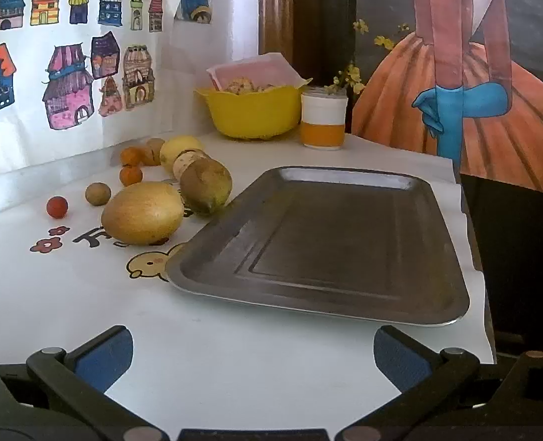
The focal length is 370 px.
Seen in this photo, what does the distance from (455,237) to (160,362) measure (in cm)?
29.8

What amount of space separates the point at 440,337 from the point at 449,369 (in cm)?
15.1

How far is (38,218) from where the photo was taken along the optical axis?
0.350m

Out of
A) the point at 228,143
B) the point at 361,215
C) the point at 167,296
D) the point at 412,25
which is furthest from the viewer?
the point at 412,25

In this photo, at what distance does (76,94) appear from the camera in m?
0.426

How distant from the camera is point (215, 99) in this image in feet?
2.077

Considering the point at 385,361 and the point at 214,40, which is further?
the point at 214,40

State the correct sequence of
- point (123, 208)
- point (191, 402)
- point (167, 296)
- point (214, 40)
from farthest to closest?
point (214, 40) > point (123, 208) > point (167, 296) > point (191, 402)

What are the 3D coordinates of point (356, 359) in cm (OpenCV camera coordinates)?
(4.8, 7.6, 19.3)

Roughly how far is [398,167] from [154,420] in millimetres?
524

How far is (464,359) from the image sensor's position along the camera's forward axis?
79 millimetres

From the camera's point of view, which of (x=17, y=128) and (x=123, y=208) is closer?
(x=123, y=208)

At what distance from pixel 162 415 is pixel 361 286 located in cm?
16.2

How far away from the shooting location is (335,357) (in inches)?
7.67

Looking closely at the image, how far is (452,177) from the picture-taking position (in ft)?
1.775

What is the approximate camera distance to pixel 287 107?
64.7 cm

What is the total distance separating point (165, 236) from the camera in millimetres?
299

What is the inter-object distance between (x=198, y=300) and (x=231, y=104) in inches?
18.34

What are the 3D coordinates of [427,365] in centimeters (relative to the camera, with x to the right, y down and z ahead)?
(4.2, 3.8, 8.7)

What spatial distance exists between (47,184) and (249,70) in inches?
16.65

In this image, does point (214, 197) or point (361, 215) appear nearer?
point (214, 197)

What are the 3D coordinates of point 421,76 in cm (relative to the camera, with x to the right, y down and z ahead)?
(38.3, -36.7, 84.3)

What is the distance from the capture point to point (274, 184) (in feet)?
1.511
